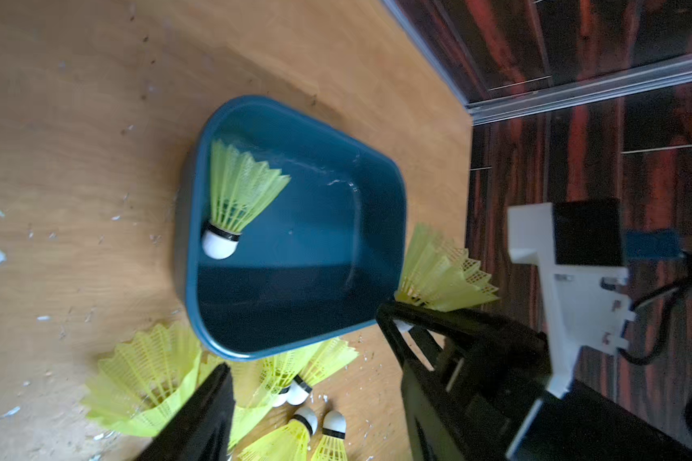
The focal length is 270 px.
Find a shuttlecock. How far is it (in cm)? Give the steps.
Pixel: (246, 184)
Edge pixels: (204, 252), (253, 157)
Size in pixels = √((253 - 204)² + (252 - 157)²) = 107 px
Real size ≈ 7.6 cm
Distance = focal length · real size / size in pixels = 270 · 7.6 / 107 = 19.2 cm
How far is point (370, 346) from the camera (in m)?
0.398
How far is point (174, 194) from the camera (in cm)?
20.5
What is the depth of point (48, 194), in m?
0.157
